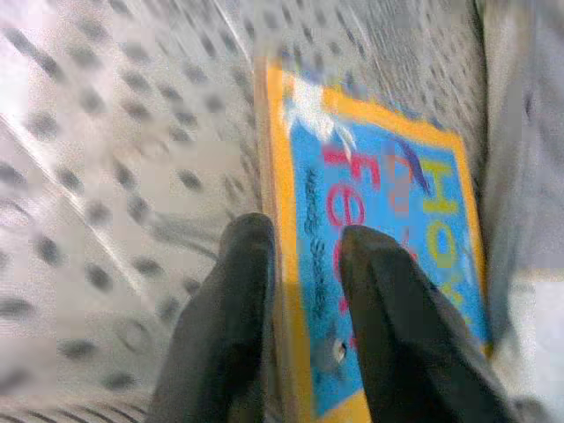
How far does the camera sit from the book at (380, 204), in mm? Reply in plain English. The book at (380, 204) has a depth from the camera of 175 millimeters.
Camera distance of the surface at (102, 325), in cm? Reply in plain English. The z-distance from the camera to the surface at (102, 325) is 10.7 centimeters.
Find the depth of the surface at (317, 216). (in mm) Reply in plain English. The surface at (317, 216) is at a depth of 151 millimeters.
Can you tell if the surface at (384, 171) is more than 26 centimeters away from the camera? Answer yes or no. No
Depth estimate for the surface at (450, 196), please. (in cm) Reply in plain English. Relative to the camera, the surface at (450, 196) sits at a depth of 21.7 centimeters.
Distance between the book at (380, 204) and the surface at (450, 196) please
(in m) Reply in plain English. The distance from the book at (380, 204) to the surface at (450, 196) is 0.069 meters.
